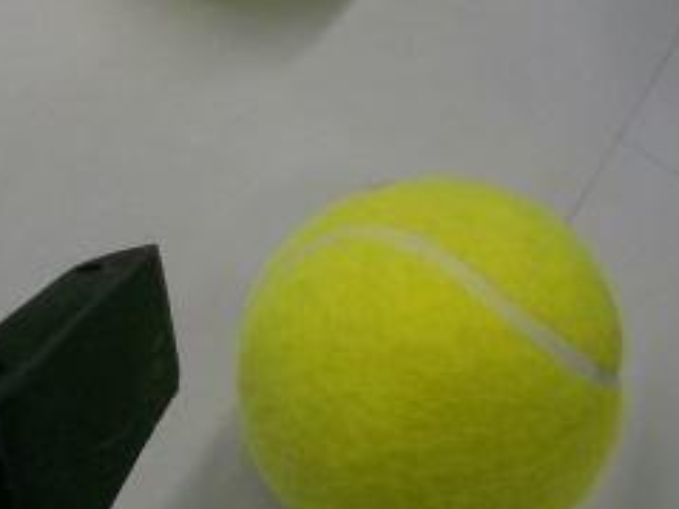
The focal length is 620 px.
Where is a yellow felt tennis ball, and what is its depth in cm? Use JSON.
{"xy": [430, 336], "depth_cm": 7.8}
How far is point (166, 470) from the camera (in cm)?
12.6
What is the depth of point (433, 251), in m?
0.082
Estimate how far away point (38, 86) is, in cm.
15.2
